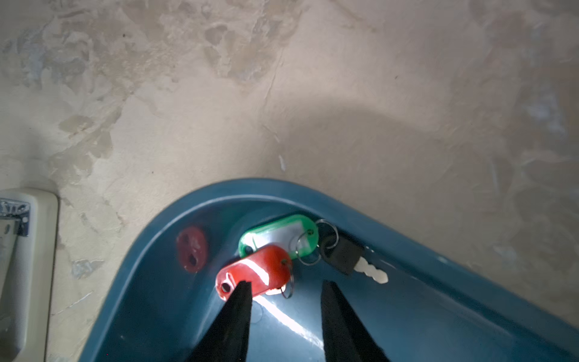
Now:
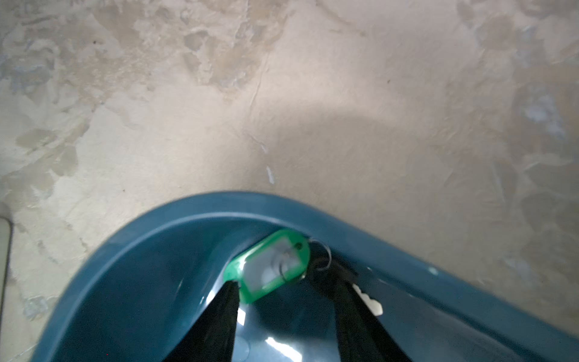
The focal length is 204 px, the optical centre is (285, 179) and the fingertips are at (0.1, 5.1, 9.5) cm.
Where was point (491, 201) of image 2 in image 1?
[486, 193]
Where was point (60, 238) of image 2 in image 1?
[99, 211]
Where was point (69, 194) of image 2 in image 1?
[106, 174]
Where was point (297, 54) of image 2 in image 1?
[310, 49]
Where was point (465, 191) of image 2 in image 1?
[462, 183]
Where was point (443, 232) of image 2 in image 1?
[438, 220]
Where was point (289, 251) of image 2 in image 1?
[301, 235]
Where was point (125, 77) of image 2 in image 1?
[152, 69]
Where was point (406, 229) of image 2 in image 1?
[405, 216]
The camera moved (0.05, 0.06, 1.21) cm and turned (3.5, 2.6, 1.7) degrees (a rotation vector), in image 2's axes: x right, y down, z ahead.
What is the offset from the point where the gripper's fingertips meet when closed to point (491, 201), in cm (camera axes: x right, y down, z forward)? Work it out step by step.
Same point in image 1: (486, 193)
Lens distortion: small
With the camera's turn undone = (486, 193) rotated by (-3.5, -2.6, -1.7) degrees = (470, 199)
Disparity in x = 470 - 491 = -21 px
Pixels from centre = 470 - 285 = 185 px
Depth = (focal length * move right - pixels from centre * move ahead) / disparity = (204 * 0.05 - 185 * 1.21) / (-21) = (10.2 - 223.85) / (-21) = -213.65 / (-21) = 10.2 cm
Right of the camera = (x - centre x) * depth / focal length = (491 - 285) * 10.2 / 204 = 10.3 cm
Down from the camera = (y - centre y) * depth / focal length = (201 - 179) * 10.2 / 204 = 1.1 cm
From the fingertips = (right, down, depth) - fingertips = (10.3, 1.1, 10.2) - (0.1, 5.1, 9.5) = (10.2, -4.0, 0.7) cm
Would the fingertips close on that exact spot? no
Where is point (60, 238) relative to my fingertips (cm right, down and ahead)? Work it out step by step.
Same point in image 1: (99, 211)
Lens distortion: small
With the camera's turn undone = (99, 211) rotated by (-3.5, -2.6, -1.7) degrees = (80, 232)
Disparity in x = 80 - 60 = 20 px
Pixels from centre = 80 - 285 = -205 px
Depth = (focal length * move right - pixels from centre * move ahead) / disparity = (204 * 0.05 - (-205) * 1.21) / 20 = (10.2 - (-248.05)) / 20 = 258.25 / 20 = 12.9 cm
Right of the camera ≈ -14.3 cm
Down from the camera ≈ 3.5 cm
From the fingertips = (right, down, depth) - fingertips = (-14.3, 3.5, 12.9) - (0.1, 5.1, 9.5) = (-14.4, -1.6, 3.4) cm
Would the fingertips close on that exact spot? no
